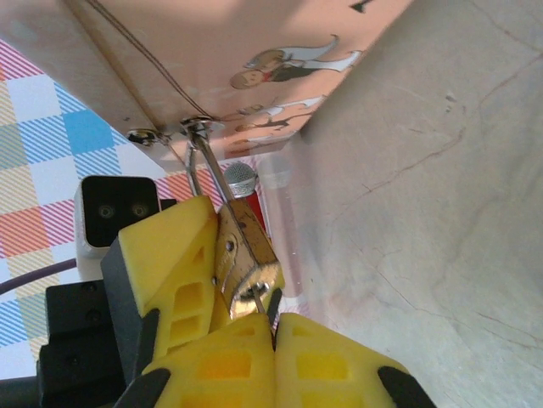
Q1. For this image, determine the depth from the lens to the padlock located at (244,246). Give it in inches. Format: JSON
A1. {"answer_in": 3.7}

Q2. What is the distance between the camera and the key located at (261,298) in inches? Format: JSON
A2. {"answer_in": 4.3}

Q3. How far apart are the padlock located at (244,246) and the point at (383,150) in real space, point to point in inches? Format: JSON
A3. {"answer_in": 2.7}

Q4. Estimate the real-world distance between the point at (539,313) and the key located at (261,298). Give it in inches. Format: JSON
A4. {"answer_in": 2.8}

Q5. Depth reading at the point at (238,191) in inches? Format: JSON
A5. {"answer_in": 18.7}

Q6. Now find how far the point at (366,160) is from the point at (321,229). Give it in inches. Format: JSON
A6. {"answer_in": 3.9}

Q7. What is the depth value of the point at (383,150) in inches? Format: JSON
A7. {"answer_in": 5.0}

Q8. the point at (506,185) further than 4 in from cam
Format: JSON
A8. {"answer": false}

